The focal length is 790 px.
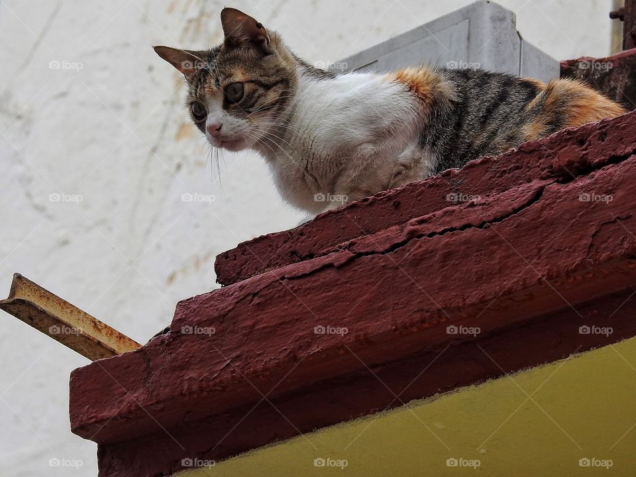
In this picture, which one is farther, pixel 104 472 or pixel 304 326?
pixel 104 472

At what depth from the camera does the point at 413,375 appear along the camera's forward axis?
1503mm

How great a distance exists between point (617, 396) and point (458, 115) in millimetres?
1062

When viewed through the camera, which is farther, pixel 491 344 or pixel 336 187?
pixel 336 187

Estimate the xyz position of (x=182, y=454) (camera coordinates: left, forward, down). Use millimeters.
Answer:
(298, 1740, 474)

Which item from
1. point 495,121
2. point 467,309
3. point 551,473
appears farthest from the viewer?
point 495,121

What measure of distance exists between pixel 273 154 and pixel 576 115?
93 cm

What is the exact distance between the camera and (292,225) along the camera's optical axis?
12.9ft

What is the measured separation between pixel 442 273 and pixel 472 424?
1.11 feet

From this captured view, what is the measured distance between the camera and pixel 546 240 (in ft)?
4.24

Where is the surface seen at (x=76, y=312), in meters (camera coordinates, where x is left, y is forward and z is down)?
(0.60, 1.96, 0.18)

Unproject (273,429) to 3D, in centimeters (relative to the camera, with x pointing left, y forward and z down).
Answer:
(9, 164, 40)

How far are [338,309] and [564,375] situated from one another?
41 cm

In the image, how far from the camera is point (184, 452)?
5.70 feet

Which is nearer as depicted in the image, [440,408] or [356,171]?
[440,408]

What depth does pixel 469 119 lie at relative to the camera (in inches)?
87.1

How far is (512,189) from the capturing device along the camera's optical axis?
142cm

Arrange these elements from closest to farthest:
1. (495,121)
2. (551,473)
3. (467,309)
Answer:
(467,309), (551,473), (495,121)

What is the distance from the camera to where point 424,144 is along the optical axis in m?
2.20

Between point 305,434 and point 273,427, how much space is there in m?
0.07

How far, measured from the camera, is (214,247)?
415 centimetres

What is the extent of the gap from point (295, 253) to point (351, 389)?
31 centimetres

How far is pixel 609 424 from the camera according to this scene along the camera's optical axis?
145 cm
